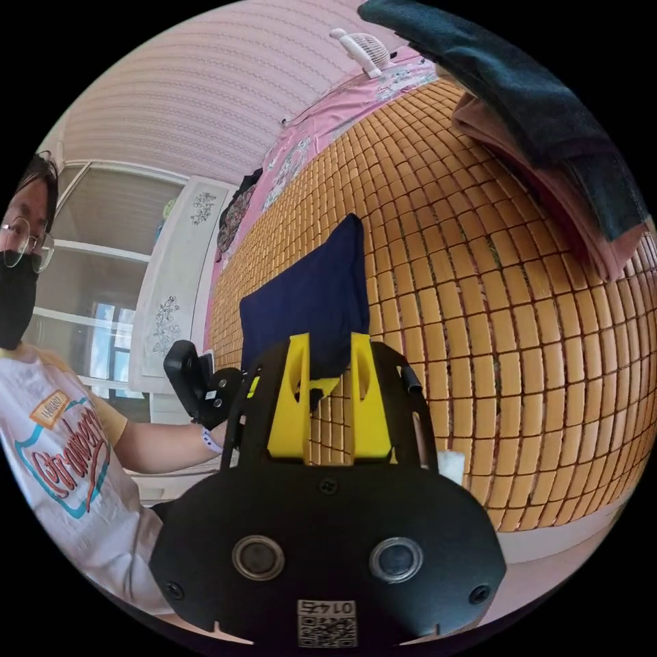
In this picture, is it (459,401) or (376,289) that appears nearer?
(459,401)

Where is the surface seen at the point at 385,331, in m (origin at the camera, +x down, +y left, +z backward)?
(-0.004, -0.068, -0.225)

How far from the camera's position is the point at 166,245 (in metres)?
1.052

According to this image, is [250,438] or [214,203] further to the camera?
[214,203]

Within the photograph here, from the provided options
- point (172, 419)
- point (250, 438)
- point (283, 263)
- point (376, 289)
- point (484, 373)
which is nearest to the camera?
point (250, 438)

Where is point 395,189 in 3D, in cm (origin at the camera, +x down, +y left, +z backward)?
(-22.1, -10.2, -23.2)

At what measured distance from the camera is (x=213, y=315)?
103.4 cm

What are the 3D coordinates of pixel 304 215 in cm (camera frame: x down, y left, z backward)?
(-29.1, 6.1, -41.4)

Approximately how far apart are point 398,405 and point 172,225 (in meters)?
1.879

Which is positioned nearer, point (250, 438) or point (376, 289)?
point (250, 438)

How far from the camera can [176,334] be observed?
104.9 cm

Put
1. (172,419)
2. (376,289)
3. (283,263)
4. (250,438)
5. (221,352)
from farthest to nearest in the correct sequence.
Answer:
(172,419) > (221,352) > (283,263) > (376,289) > (250,438)

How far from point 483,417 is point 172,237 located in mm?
1867

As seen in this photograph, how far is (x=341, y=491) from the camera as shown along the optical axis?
0.139 feet

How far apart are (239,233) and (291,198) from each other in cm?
58.5

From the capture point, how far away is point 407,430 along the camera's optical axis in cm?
6.3

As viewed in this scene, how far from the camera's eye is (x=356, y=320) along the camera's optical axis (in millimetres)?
251

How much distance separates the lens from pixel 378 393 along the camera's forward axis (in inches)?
3.03

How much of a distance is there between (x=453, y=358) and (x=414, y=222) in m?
0.175

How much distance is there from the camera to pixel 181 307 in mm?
1086

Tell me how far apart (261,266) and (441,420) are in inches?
23.22

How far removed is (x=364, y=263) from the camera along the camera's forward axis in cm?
26.1

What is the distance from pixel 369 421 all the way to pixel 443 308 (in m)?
0.163
